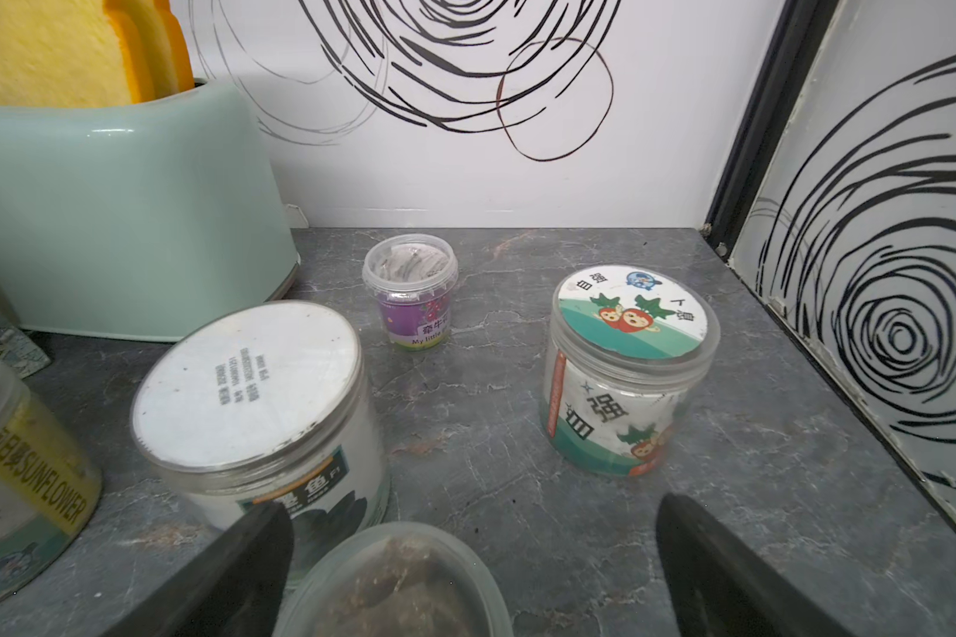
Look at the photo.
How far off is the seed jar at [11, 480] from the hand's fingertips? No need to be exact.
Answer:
Approx. 0.23 metres
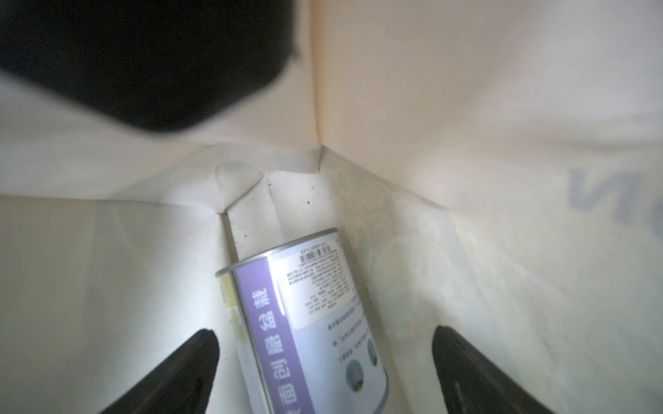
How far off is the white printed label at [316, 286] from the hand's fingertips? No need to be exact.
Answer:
Approx. 0.02 metres
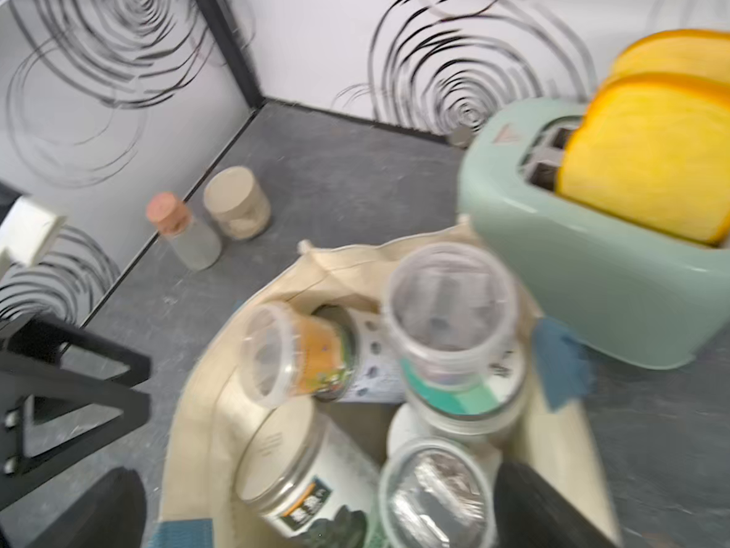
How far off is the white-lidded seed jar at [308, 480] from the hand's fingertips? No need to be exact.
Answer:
Approx. 0.21 metres
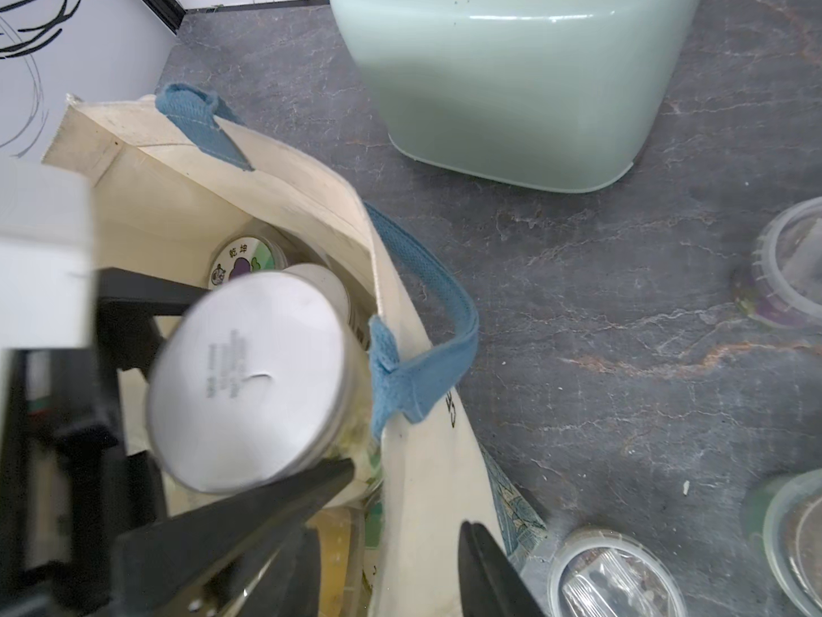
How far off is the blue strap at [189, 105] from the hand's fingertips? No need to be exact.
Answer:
Approx. 0.19 metres
